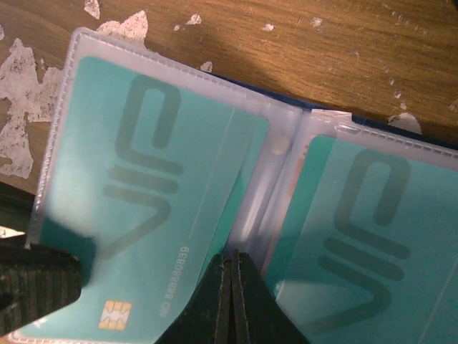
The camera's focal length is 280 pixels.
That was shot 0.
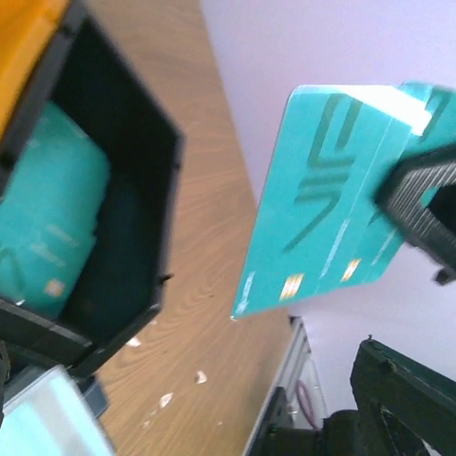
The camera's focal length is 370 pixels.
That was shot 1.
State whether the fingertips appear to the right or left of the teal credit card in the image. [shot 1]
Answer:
Left
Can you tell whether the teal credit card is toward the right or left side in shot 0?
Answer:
Left
